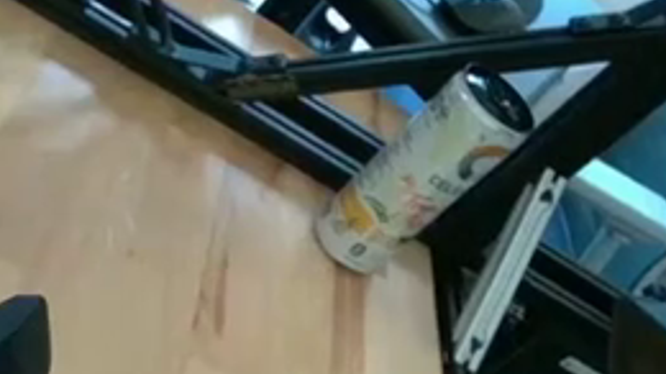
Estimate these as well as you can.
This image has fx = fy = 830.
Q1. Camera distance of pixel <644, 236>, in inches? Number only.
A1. 49.1

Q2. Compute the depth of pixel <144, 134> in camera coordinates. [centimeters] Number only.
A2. 52.9

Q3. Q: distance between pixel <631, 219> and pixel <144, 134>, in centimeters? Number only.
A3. 90.3

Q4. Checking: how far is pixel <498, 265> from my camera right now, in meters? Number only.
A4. 0.610

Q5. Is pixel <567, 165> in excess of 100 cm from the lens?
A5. no

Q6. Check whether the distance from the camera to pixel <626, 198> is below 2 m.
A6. yes

